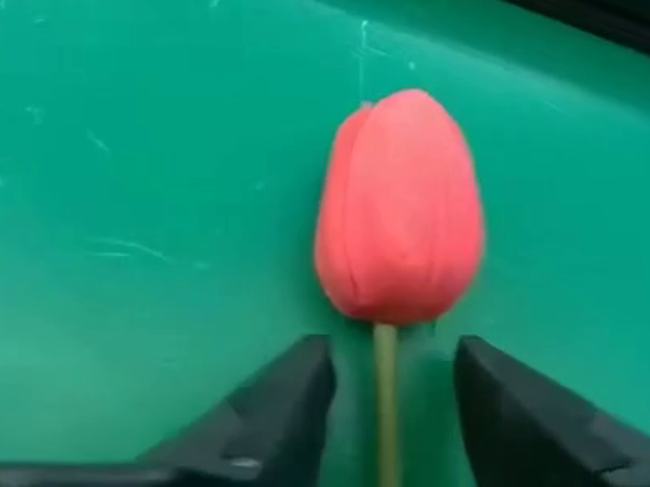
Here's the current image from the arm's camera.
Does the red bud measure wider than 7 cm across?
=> no
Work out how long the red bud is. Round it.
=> It measures roughly 4 cm.
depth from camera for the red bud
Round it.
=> 9 cm or so.
